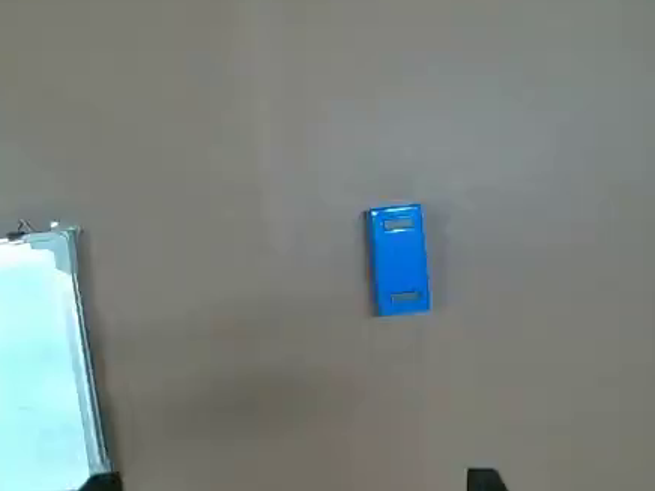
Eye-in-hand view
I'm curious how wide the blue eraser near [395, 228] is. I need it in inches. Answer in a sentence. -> The true width of the blue eraser near [395, 228] is 2.1 inches.
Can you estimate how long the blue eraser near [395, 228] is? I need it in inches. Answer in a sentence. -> Judging from the image, the blue eraser near [395, 228] is about 4.2 inches long.
